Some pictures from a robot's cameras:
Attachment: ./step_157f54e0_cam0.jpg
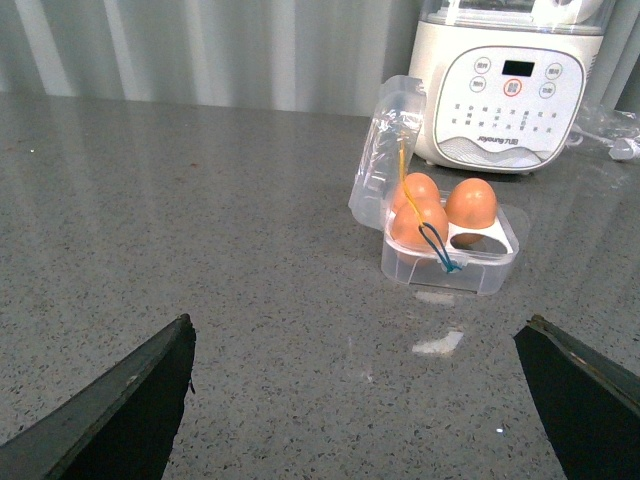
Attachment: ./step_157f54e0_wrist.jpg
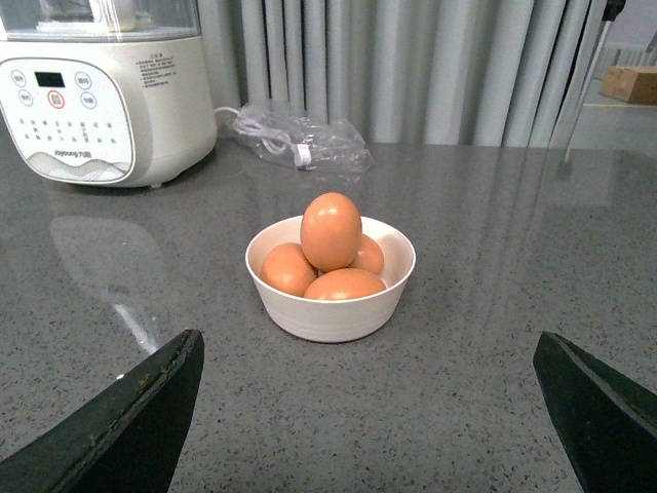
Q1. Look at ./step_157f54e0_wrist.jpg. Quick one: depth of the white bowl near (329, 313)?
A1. 0.246 meters

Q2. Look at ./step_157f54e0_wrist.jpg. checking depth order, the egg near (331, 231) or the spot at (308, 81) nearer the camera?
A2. the egg near (331, 231)

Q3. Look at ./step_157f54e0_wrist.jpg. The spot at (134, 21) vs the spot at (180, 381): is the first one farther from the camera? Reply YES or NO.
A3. YES

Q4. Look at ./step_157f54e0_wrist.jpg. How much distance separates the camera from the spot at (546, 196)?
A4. 0.496 meters

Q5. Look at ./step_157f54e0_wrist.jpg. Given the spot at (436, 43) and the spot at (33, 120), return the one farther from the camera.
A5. the spot at (436, 43)

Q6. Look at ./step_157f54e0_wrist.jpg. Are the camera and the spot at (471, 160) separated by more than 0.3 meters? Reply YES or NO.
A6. YES

